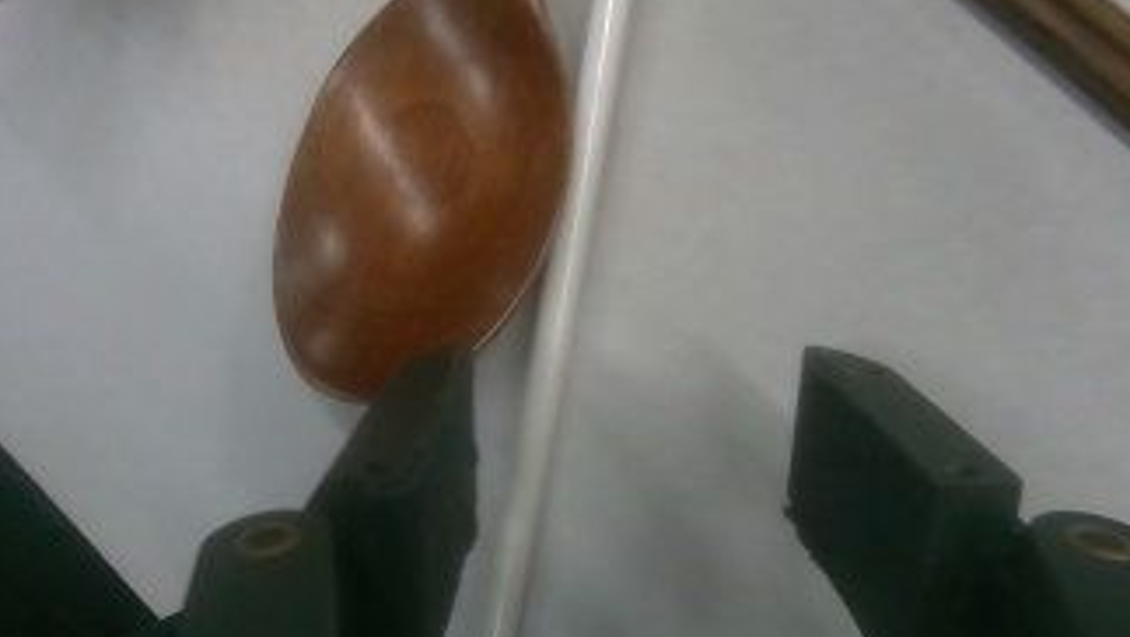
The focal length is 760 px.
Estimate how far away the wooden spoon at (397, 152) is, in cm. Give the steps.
Physical size ≈ 3.8 cm
Edge pixels: (310, 126), (558, 201)
Size in the image = √((558 - 310)² + (201 - 126)²) = 259 px
Distance from the camera = focal length · physical size / size in the image = 760 · 3.8 / 259 = 11.2 cm
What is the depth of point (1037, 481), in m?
0.120
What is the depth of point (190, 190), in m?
0.125
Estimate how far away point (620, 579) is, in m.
0.121
